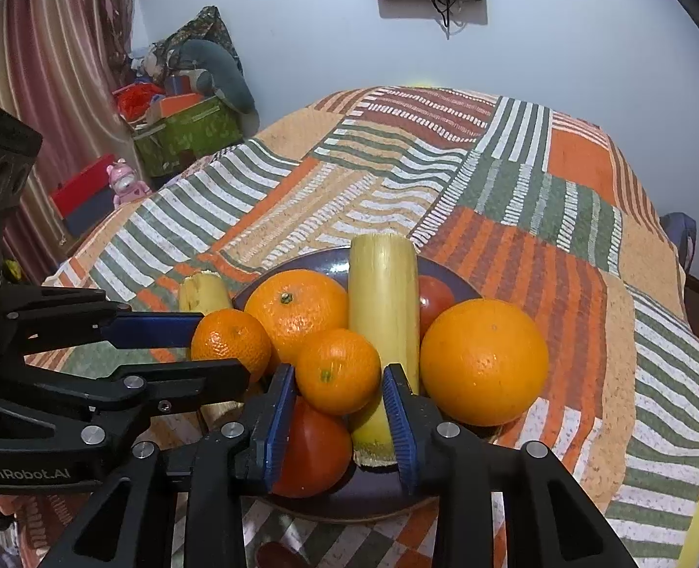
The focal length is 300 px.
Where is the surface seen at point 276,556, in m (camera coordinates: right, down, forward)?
(-0.032, 0.124, 0.092)

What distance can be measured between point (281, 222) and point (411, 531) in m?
0.289

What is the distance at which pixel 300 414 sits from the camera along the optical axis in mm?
113

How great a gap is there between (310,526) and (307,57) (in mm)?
1513

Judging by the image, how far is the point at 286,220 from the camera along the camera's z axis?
307mm

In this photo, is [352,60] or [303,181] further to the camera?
[352,60]

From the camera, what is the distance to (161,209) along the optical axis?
30.9 cm

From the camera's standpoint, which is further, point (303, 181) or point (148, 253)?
point (303, 181)

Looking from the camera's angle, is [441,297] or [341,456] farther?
[441,297]

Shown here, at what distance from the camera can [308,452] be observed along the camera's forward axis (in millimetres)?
105

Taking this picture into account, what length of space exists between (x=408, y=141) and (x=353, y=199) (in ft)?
0.463

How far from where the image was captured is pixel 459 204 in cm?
29.6

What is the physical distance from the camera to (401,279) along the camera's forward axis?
141 mm

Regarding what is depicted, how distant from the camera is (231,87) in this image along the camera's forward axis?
1181 millimetres

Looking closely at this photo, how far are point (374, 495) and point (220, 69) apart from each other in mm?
1643

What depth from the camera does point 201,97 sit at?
116.1 centimetres

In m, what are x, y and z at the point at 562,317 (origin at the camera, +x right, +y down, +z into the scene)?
(0.159, 0.023, 0.183)
